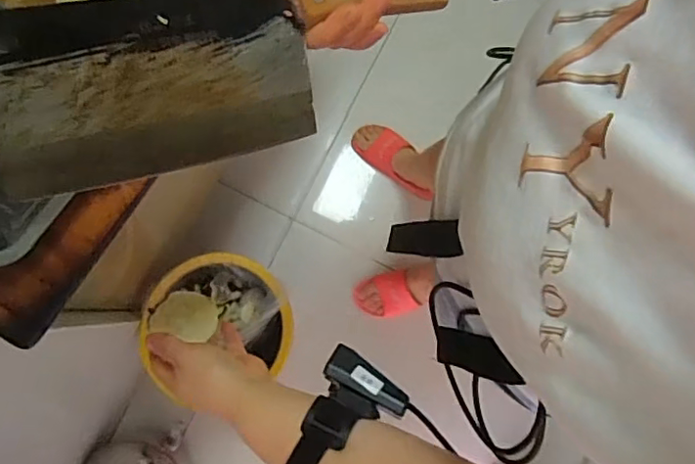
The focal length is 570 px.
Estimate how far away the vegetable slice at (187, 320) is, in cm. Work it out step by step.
Endpoints: (149, 316), (220, 316)
Actual size: about 7.1 cm
Size in pixels = 220 - 149 = 71 px
Depth = focal length * actual size / size in pixels = 570 * 7.1 / 71 = 57.0 cm
